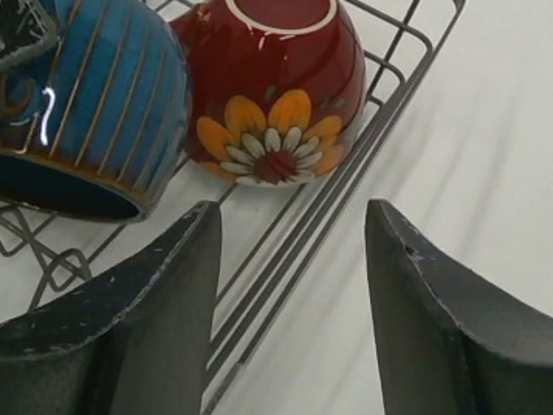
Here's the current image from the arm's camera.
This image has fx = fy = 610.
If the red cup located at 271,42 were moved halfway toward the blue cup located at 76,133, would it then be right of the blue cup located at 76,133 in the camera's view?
yes
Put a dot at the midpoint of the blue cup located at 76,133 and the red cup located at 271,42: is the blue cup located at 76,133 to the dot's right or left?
left
